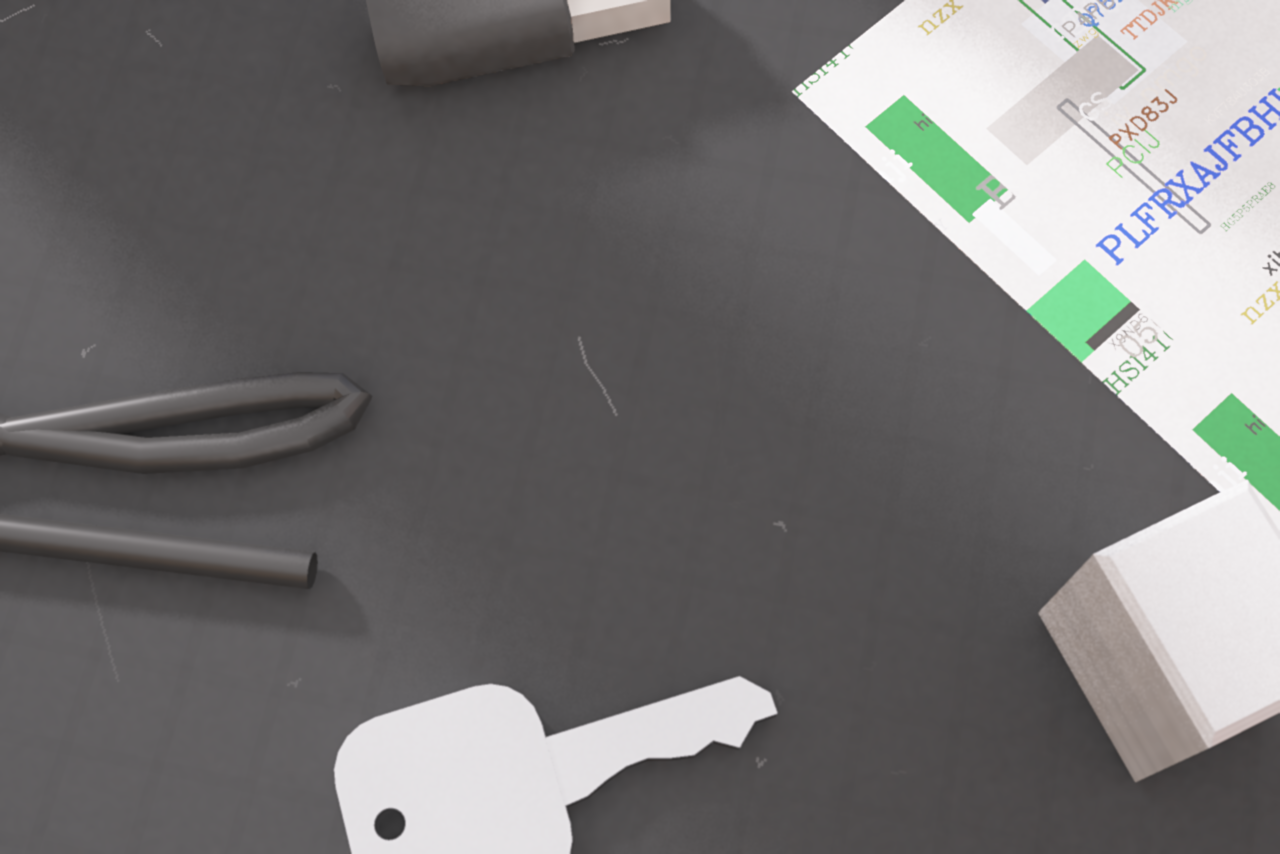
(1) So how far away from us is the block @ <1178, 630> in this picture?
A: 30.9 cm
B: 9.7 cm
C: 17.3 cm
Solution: C
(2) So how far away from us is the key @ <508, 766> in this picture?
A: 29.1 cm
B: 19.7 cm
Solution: B
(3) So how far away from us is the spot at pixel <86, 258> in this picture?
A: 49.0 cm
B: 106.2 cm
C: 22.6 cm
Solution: C
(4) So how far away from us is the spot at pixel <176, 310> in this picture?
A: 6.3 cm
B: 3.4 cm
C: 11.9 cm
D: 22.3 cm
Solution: D
